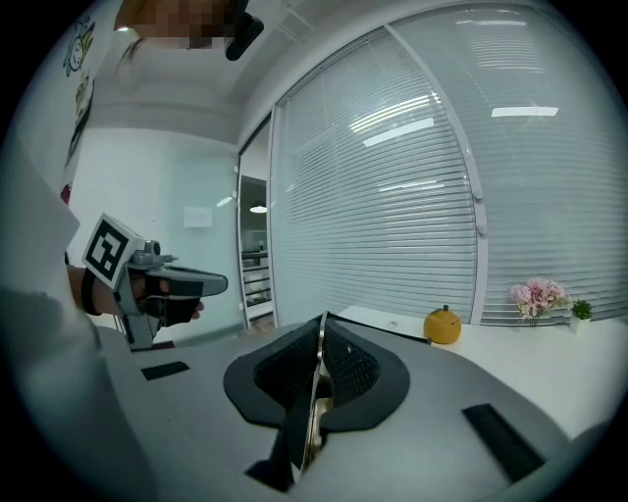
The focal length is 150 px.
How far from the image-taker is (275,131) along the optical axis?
1044mm

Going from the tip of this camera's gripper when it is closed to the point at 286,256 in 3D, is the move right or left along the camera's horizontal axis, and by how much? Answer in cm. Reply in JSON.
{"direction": "left", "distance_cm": 19.8}

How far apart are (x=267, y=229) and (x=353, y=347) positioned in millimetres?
1106

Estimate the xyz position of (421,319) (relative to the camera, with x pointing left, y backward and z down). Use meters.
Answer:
(-0.334, -0.405, 0.224)

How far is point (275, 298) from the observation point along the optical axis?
3.404 feet

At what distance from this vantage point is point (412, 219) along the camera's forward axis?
1.432 ft

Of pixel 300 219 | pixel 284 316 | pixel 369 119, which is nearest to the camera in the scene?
pixel 369 119

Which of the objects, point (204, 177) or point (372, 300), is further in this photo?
point (204, 177)

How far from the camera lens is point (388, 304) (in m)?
0.497

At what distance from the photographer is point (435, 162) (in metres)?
0.364

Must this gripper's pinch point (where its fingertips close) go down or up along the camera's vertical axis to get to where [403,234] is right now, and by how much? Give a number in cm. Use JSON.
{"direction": "up", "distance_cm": 10.5}

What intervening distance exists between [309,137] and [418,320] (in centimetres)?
101.9

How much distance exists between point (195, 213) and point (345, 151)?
5.370 ft

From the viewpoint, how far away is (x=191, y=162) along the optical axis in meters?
1.288

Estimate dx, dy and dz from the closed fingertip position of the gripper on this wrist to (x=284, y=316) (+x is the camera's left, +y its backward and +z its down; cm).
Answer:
(23.4, -86.7, 40.5)

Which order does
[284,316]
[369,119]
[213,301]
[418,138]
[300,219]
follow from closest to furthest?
[418,138], [369,119], [300,219], [284,316], [213,301]

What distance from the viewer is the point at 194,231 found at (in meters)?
1.314

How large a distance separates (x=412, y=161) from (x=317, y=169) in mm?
459

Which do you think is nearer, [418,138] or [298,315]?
[418,138]

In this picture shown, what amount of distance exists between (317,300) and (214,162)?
81.15 inches

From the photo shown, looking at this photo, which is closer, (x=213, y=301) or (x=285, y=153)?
(x=285, y=153)

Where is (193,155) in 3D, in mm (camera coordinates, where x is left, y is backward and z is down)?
(1503, -1300, -1145)

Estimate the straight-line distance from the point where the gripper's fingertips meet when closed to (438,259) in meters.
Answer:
0.464

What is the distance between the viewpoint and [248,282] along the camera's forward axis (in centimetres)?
207.4

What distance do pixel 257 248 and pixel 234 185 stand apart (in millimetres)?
931

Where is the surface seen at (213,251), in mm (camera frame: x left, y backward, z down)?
(1167, -1455, 13)

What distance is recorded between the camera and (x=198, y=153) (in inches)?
52.95
